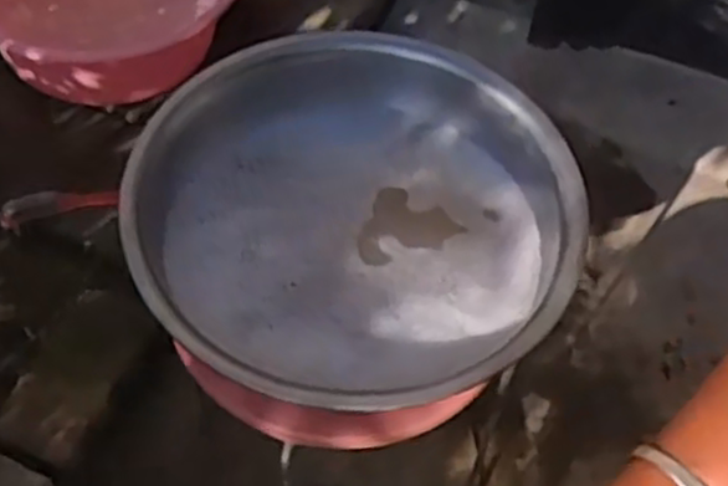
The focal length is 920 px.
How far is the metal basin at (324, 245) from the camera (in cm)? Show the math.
Edge pixels: (117, 216), (588, 216)
Physical size ≈ 38.5 cm
Size in the image = 588 − 117 = 471 px
Distance = focal length × physical size / size in the image = 920 × 38.5 / 471 = 75.2 cm
